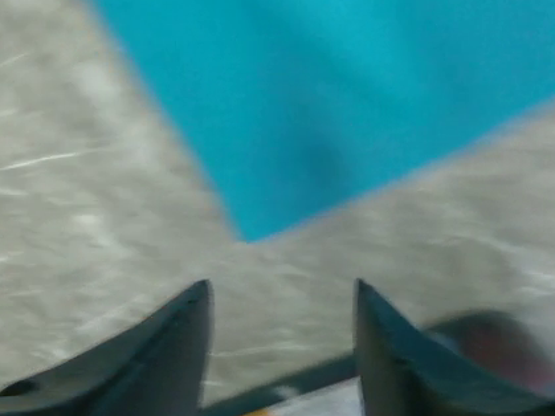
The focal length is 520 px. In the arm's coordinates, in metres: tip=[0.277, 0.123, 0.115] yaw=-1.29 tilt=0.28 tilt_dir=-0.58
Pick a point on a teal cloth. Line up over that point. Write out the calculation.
Teal cloth: pixel (322, 53)
Spot straight below the gripper: (240, 132)
Error right in the picture ≈ 0.035 m
Error up in the picture ≈ 0.032 m
Picture right, in the arm's axes = (cos(yaw), sin(yaw)) = (cos(-1.29), sin(-1.29)) = (0.277, -0.961)
Picture up, in the arm's axes = (-sin(yaw), cos(yaw)) = (0.961, 0.277)
Move = error right · picture right + error up · picture up = 0.035 · (0.277, -0.961) + 0.032 · (0.961, 0.277) = (0.040, -0.025) m
Target = tip + move = (0.277, 0.123) + (0.040, -0.025) = (0.317, 0.098) m
Length of the move = √(0.040² + (-0.025)²) = 0.047 m
Already lined up (within 0.02 m)? 0.047 ≥ 0.02, so no
